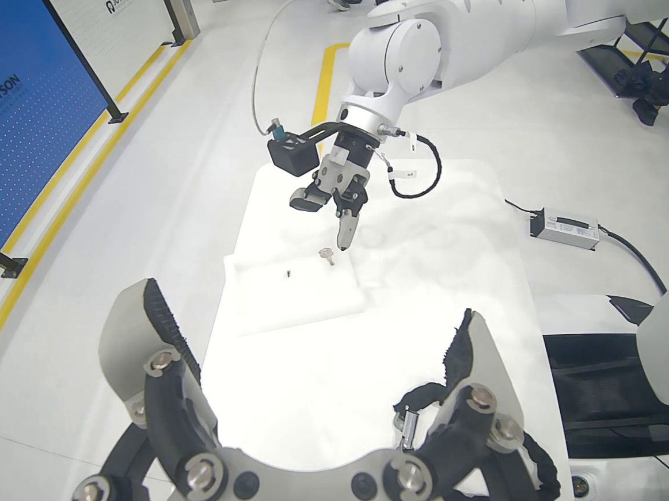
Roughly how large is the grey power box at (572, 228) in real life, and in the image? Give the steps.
Physical span ~ 29.3 cm
Opposite edges: (530, 219), (598, 235)
Apparent span = sqrt((598 - 530)**2 + (235 - 219)**2) = 70 px
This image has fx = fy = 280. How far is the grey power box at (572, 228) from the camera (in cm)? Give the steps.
Distance = focal length * physical span / apparent span = 280 * 29.3 / 70 = 117.2 cm
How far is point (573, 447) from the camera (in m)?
0.659
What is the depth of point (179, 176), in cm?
179.1
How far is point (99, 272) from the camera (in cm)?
147.2
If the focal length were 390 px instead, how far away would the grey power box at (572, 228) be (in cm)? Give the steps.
Distance = focal length * physical span / apparent span = 390 * 29.3 / 70 = 163.2 cm
